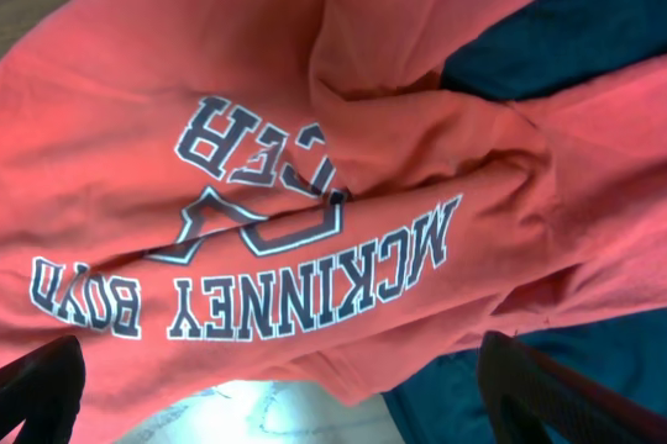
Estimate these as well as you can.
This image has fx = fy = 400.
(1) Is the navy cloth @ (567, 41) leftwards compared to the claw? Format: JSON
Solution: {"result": false}
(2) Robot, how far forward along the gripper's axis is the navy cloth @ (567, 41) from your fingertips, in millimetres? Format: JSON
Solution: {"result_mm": 198}
